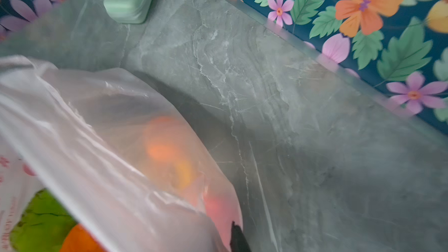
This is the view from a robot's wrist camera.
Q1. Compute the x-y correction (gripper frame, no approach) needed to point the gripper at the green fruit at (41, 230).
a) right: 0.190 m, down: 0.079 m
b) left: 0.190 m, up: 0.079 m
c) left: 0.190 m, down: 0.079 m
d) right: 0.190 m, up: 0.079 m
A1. c

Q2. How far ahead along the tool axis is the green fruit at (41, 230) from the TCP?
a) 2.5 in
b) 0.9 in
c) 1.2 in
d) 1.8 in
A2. a

